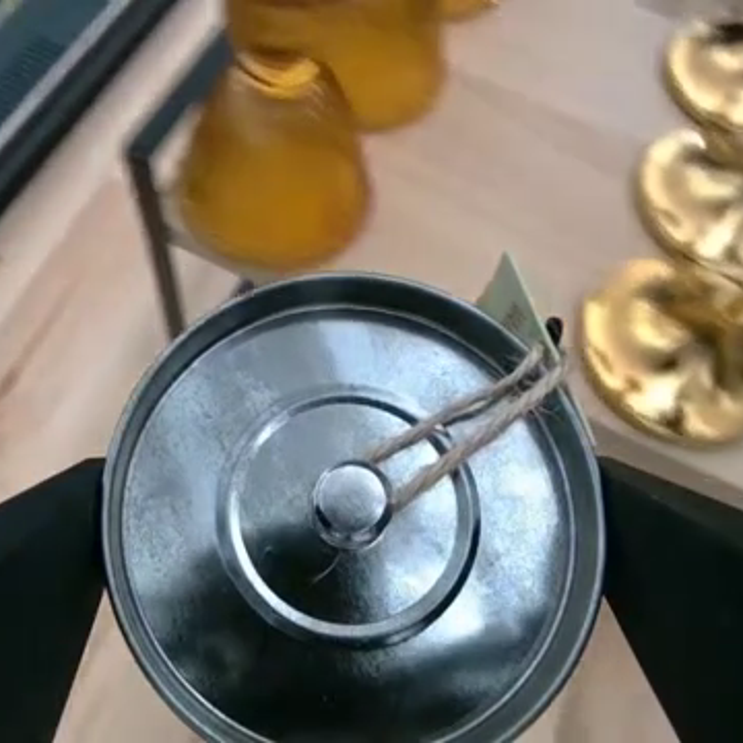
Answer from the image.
distance, fingertips to the squat silver holder seen at column 349, row 506 - 0.6 inches
